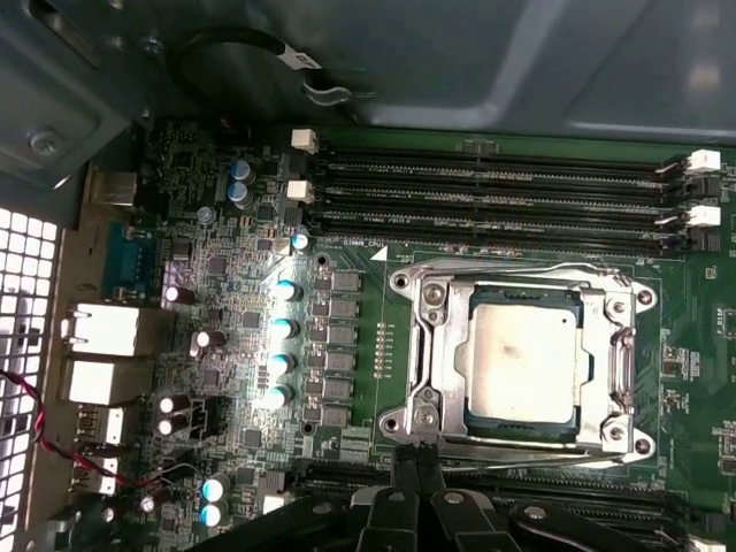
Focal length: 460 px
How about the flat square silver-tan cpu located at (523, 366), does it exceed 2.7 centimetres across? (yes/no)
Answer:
yes
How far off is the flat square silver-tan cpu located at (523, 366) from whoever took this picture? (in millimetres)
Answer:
168 millimetres
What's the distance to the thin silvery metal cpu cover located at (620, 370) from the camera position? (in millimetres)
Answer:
167 millimetres
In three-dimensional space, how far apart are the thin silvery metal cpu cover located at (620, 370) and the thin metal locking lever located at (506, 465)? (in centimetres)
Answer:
5.5 centimetres
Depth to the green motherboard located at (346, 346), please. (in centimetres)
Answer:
17.8 centimetres
